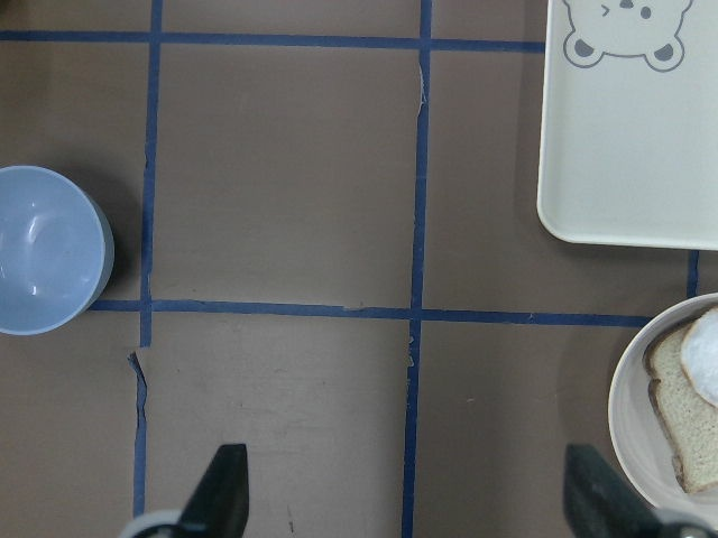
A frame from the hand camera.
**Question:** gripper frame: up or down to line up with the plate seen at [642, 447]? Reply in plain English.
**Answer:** In the end effector's frame, the vertical direction toward the plate seen at [642, 447] is down.

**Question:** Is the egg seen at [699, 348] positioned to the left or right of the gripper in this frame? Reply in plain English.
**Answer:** To bring the tool in line with the egg seen at [699, 348], nudge it right.

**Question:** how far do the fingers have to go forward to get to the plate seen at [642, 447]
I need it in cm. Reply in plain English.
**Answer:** Ignoring sideways offset, the plate seen at [642, 447] is ahead of the fingertips along the tool axis by 27.7cm.

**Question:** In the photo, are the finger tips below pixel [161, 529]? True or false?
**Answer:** False.

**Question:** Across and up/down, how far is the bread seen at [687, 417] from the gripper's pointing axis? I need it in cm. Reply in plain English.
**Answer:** The sideways and vertical offset from the gripper's axis to the bread seen at [687, 417] is 26.4cm to the right and 9.7cm down.

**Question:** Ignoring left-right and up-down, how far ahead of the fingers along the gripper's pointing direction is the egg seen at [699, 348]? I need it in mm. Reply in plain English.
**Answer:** Along the tool axis, the egg seen at [699, 348] sits beyond the tool tip by 270mm.

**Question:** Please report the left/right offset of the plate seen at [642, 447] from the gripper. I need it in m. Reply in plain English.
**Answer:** With respect to the gripper tips, the lateral displacement of the plate seen at [642, 447] is 0.231m to the right.

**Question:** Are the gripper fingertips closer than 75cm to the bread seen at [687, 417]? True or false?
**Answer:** True

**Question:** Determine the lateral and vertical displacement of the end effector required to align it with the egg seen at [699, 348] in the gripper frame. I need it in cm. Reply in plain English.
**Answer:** The alignment correction needed for the egg seen at [699, 348] in the end effector's frame is 27.0cm to the right and 3.6cm down.

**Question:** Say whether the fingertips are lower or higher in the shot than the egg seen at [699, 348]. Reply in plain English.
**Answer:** The fingertips are lower in the shot.

